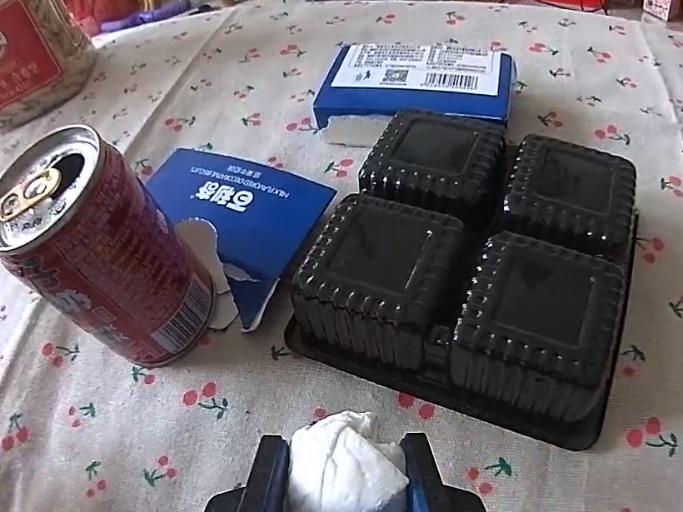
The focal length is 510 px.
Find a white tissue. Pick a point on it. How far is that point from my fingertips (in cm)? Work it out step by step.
Where the fingertips would meet: at (349, 462), depth ≈ 12.9 cm
White tissue: at (348, 484), depth ≈ 10.0 cm
Forward = object depth - fingertip depth = 10.0 - 12.9 = -2.9 cm
Right of the fingertips ≈ 0.0 cm
Down from the fingertips ≈ -0.4 cm
Total distance = √(forward² + right² + down²) = √((-2.9)² + 0.0² + (-0.4)²) = 2.9 cm
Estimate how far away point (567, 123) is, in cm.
22.4
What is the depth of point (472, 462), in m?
0.15
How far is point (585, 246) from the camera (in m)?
0.15
